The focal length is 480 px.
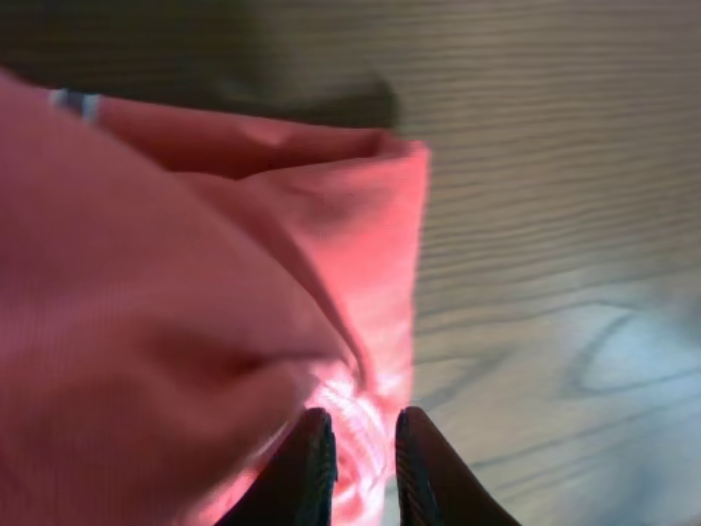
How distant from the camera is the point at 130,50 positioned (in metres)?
0.14

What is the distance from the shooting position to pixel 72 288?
0.13 m

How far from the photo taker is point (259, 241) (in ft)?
0.46

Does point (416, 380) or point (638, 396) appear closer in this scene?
point (416, 380)

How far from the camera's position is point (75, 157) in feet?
0.42

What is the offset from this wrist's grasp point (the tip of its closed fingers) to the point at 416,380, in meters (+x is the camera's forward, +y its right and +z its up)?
(0.115, 0.027, -0.018)

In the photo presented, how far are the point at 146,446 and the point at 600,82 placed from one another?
0.23 meters

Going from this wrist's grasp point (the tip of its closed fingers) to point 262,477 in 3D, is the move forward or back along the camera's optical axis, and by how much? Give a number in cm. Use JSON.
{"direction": "back", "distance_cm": 2.9}

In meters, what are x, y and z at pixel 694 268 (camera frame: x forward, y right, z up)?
(0.264, 0.198, -0.003)

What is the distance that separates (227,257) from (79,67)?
69 millimetres

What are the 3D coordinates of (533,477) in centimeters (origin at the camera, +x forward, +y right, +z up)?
(25.7, 10.2, -11.8)

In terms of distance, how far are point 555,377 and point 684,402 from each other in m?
0.12

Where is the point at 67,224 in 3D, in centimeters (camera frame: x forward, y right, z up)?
(12.7, -7.4, 1.0)

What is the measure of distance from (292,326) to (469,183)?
99 millimetres

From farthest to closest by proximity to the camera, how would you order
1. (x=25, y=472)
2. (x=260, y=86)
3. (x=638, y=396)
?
(x=638, y=396) > (x=260, y=86) > (x=25, y=472)

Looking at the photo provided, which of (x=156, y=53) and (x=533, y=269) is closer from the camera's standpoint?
(x=156, y=53)

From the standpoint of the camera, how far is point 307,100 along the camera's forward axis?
0.531 feet

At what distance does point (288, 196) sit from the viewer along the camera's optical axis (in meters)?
0.14

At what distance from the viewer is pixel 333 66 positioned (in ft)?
0.53

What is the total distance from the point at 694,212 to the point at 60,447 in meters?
0.30

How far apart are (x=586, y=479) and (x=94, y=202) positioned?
296mm

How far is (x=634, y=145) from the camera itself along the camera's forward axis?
0.22m

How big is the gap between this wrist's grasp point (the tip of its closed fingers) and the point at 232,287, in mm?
61

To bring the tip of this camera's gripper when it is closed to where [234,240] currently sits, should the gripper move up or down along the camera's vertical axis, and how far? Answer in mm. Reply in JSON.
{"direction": "up", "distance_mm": 40}

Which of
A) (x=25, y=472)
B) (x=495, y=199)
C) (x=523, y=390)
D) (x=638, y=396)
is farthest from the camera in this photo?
(x=638, y=396)

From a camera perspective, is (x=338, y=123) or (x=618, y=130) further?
(x=618, y=130)

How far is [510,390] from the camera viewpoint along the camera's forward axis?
0.766ft
